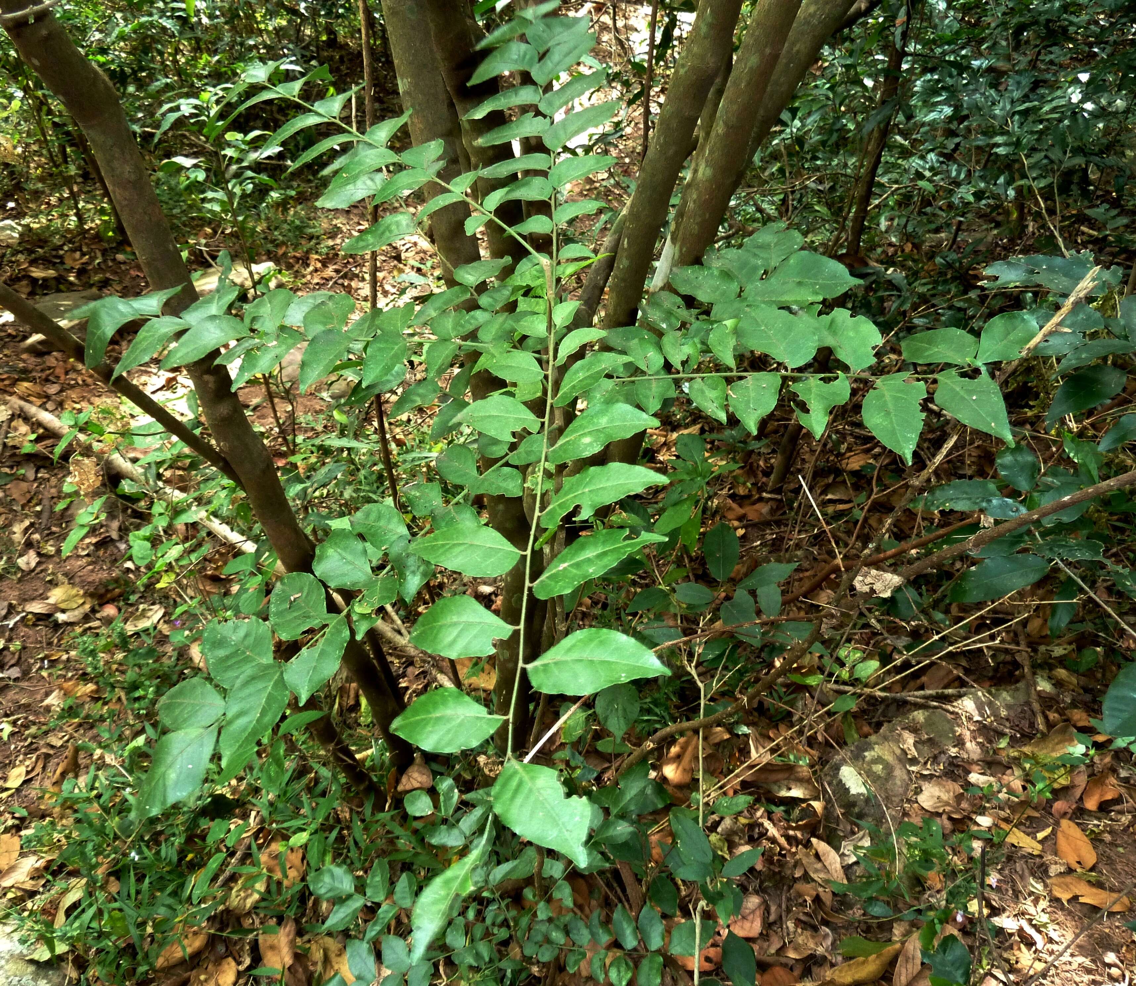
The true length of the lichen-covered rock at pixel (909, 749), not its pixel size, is 0.35 m.
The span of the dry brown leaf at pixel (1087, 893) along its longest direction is 0.11 m.
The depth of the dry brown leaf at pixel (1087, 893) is 1.19 m.
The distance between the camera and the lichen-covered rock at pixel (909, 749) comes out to 1.38 m.
